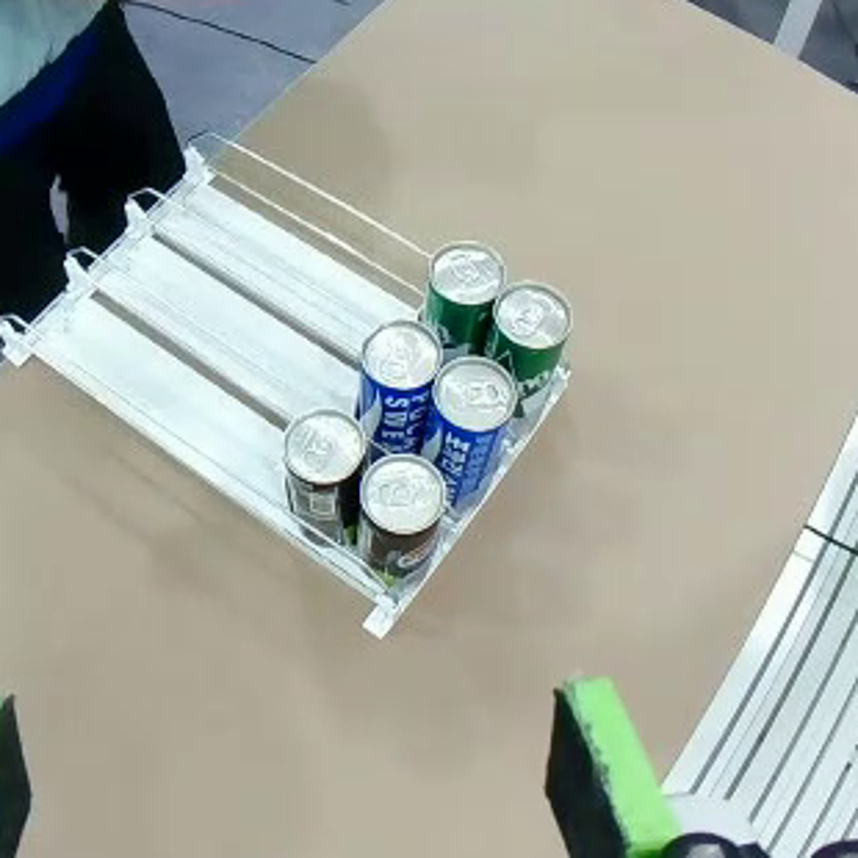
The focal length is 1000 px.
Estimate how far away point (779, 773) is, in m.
0.734
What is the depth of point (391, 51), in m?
0.942
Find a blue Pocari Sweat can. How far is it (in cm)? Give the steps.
Pixel: (399, 361)
Edges: (362, 385), (431, 389)
Size in pixels = sqrt((431 - 362)^2 + (389 - 385)^2) = 69 px
Physical size ≈ 4.3 cm
Distance from the camera = focal length * physical size / size in pixels = 1000 * 4.3 / 69 = 62.3 cm
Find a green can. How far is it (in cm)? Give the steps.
Pixel: (535, 319)
Edges: (491, 336), (563, 353)
Size in pixels = sqrt((563 - 491)^2 + (353 - 336)^2) = 74 px
Physical size ≈ 4.9 cm
Distance from the camera = focal length * physical size / size in pixels = 1000 * 4.9 / 74 = 66.2 cm
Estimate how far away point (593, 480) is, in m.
0.724
